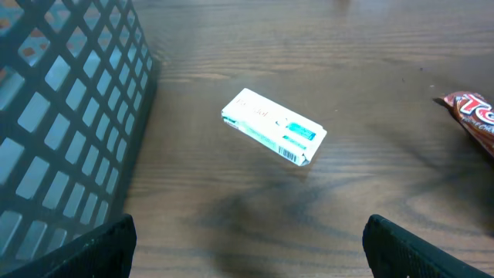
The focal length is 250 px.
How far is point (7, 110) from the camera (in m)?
0.145
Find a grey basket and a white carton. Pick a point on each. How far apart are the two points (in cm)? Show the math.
Grey basket: at (78, 73), depth ≈ 20.3 cm
White carton: at (289, 133), depth ≈ 30.1 cm
Gap across the image ≈ 19.3 cm
Depth gap = 30.1 − 20.3 = 9.8 cm
Distance = √(gap across the image² + depth gap²) = √(19.3² + 9.8²) = 21.6 cm
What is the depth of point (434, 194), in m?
0.275
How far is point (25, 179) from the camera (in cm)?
15.7
